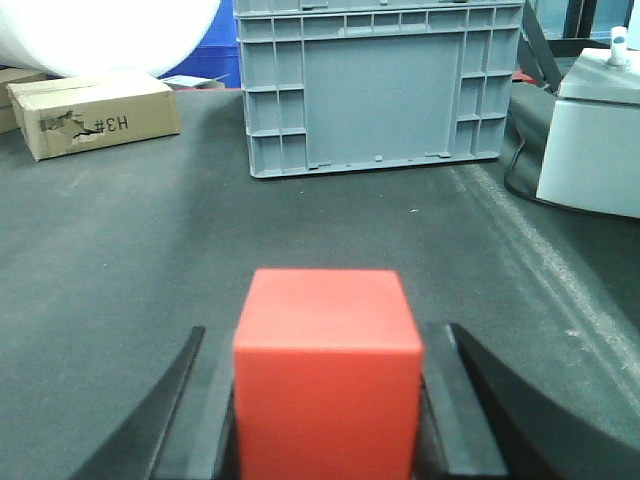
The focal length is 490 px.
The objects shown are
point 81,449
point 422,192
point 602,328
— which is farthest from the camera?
point 422,192

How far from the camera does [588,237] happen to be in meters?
0.564

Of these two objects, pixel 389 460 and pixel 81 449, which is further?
pixel 81 449

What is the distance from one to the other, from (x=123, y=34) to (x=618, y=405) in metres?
1.107

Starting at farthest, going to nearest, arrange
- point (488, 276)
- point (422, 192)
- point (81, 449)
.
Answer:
point (422, 192)
point (488, 276)
point (81, 449)

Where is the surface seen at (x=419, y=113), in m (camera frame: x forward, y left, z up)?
(0.729, -0.147, 0.162)

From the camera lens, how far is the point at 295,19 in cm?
64.7

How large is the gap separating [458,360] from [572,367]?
1.163ft

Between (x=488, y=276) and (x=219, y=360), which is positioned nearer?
(x=219, y=360)

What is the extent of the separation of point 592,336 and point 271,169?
0.472m

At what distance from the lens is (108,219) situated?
2.137 feet

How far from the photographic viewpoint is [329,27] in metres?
0.657

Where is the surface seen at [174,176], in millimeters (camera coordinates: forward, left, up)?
(774, 226, 74)

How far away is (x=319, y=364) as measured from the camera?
8.4 cm

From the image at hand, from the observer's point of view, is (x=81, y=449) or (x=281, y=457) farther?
(x=81, y=449)

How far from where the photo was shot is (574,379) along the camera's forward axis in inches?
15.04

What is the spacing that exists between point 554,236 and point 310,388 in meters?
0.552

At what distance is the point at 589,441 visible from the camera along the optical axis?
2.78 inches

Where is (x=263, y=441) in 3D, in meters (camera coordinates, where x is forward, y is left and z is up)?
(0.089, 0.010, -0.039)

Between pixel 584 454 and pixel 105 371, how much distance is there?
0.407 metres

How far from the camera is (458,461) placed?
73 millimetres

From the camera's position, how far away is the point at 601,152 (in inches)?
22.58

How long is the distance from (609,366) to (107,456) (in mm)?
420
